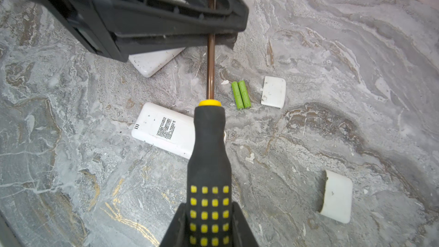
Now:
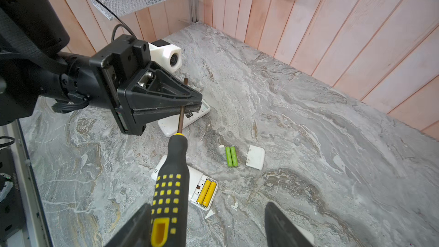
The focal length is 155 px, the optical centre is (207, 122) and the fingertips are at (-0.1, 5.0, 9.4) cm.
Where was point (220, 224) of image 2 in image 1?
[234, 183]
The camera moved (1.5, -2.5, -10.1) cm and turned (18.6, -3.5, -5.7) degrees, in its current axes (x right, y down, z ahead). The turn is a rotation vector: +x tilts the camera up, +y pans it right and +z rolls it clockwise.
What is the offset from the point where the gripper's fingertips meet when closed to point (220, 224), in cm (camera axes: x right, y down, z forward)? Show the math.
Same point in image 1: (234, 183)
Lens distortion: small, but non-square pixels can throw off triangulation
Estimated depth ≈ 27.4 cm
Right of the camera ≈ 2.4 cm
Down from the camera ≈ 16.9 cm
Offset = (right, down, depth) - fingertips = (2.4, 16.9, 27.4) - (-0.1, 5.0, 9.4) = (2.5, 11.9, 18.0) cm
If I closed now, would that point be between the fingertips? no
